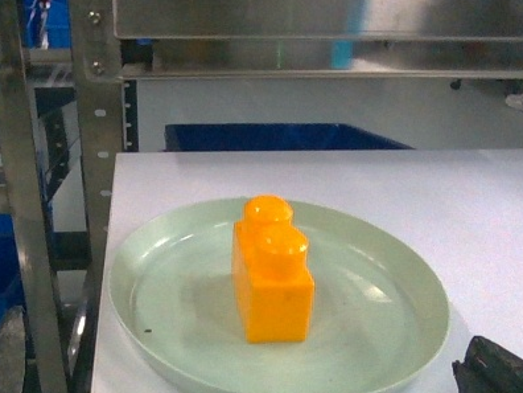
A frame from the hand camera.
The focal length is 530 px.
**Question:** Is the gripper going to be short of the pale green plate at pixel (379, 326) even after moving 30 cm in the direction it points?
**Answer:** No

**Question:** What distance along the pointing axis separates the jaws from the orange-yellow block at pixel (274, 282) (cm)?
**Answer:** Roughly 13.8 cm.

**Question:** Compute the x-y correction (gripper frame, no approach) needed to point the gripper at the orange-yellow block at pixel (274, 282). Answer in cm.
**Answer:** Move 3.3 cm to the right and 7.7 cm down.

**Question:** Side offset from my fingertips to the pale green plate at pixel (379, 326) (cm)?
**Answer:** It comes to 9.6 cm to the right.

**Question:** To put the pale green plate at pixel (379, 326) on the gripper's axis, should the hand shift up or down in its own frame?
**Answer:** To aim directly at the pale green plate at pixel (379, 326), the end effector must shift, in its own frame, down.

